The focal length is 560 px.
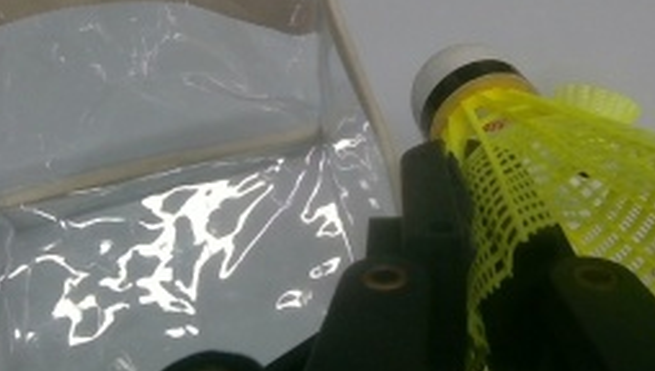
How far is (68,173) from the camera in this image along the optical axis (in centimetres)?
35.9

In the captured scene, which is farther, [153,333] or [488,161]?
[153,333]

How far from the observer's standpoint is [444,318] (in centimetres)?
8.2

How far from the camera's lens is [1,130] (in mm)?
298

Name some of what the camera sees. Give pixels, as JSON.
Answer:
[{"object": "clear bag", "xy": [114, 233]}, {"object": "yellow shuttlecock", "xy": [576, 166]}]

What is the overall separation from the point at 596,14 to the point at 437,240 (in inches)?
18.00

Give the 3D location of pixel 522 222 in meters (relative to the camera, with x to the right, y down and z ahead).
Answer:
(0.030, 0.006, 0.083)

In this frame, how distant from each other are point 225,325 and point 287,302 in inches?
1.53

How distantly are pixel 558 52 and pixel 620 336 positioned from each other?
0.427m

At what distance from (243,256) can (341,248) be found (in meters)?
0.062

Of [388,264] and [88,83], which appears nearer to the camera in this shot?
[388,264]

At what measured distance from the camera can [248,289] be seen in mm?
361

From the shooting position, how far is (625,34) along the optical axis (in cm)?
44.9

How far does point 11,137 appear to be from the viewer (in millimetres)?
312

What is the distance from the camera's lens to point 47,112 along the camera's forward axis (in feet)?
1.024

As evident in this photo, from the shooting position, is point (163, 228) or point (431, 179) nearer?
point (431, 179)

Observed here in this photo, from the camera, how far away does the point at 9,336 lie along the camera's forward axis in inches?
13.69

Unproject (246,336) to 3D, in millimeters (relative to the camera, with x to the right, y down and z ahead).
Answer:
(-48, 91, 354)
